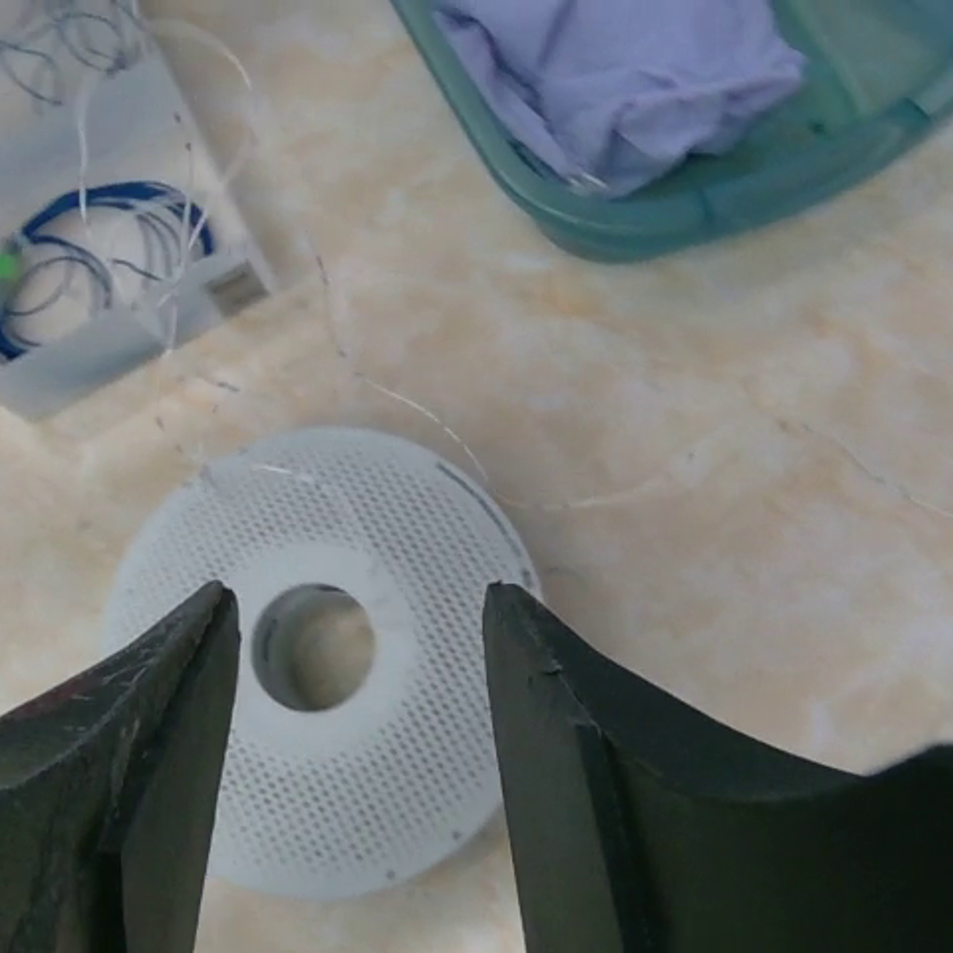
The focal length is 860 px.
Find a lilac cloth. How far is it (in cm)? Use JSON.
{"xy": [630, 84], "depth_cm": 42.0}
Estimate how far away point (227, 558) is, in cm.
38.4
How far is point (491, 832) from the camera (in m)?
0.394
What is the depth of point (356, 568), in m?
0.373
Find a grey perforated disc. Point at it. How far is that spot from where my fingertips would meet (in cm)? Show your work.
Where the fingertips would meet: pixel (364, 601), depth ≈ 14.9 cm
Grey perforated disc: pixel (332, 511), depth ≈ 38.2 cm
Ahead = object depth - fingertip depth = 38.2 - 14.9 = 23.3 cm
Right of the fingertips ≈ -2.1 cm
Down from the fingertips ≈ -0.8 cm
Total distance = √(ahead² + right² + down²) = √(23.3² + (-2.1)² + (-0.8)²) = 23.4 cm
